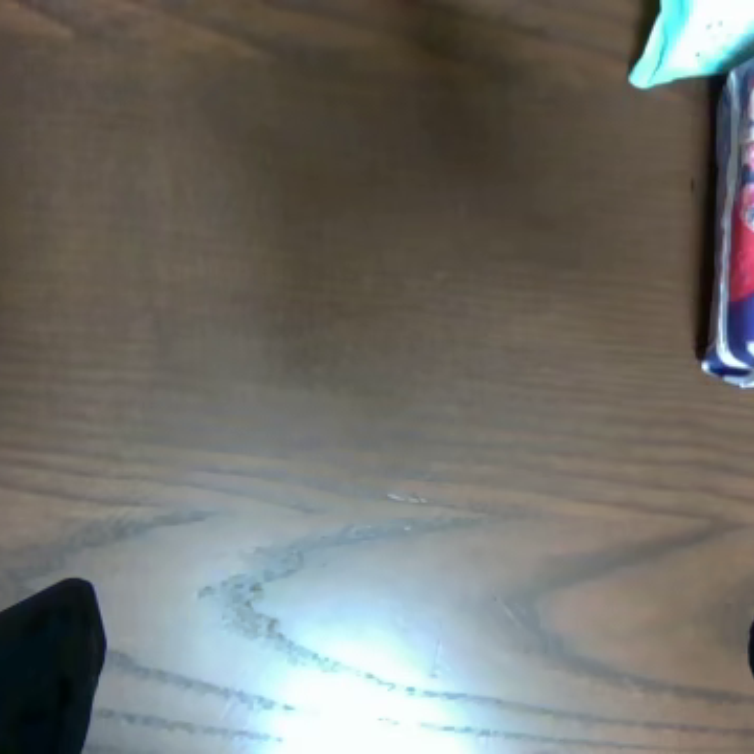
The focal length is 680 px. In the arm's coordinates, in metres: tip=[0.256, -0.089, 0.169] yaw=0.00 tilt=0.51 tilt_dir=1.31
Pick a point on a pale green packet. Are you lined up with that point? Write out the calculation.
Pale green packet: at (711, 32)
Going straight down, the gripper lands at: (358, 477)
Gap right in the picture: about 0.147 m
Gap up in the picture: about 0.188 m
Picture right, in the arm's axes = (cos(yaw), sin(yaw)) = (cos(0.00), sin(0.00)) = (1.000, 0.000)
Picture up, in the arm's axes = (-sin(yaw), cos(yaw)) = (0.000, 1.000)
Move = gap right * picture right + gap up * picture up = 0.147 * (1.000, 0.000) + 0.188 * (0.000, 1.000) = (0.147, 0.188) m
Target = tip + move = (0.256, -0.089) + (0.147, 0.188) = (0.403, 0.099) m
Distance to move = sqrt(0.147^2 + 0.188^2) = 0.239 m
Lined up (within 0.02 m)? 0.239 >= 0.02, so no
